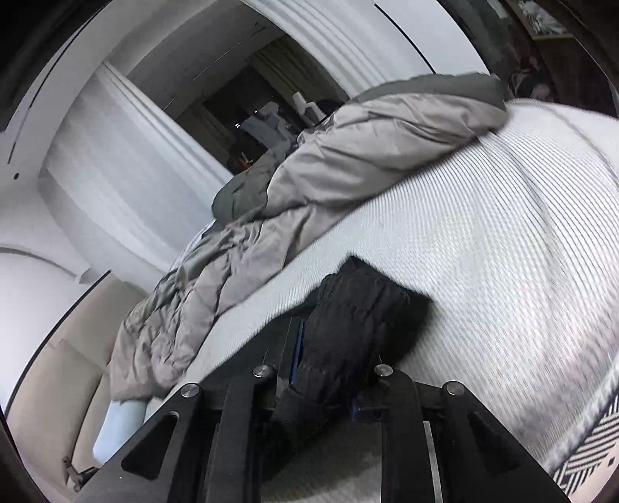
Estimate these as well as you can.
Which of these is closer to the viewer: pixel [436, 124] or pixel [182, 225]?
Pixel [436, 124].

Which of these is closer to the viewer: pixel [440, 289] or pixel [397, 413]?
Pixel [397, 413].

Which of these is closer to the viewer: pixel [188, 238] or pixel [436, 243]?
Pixel [436, 243].

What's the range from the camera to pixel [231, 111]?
About 2989 millimeters.

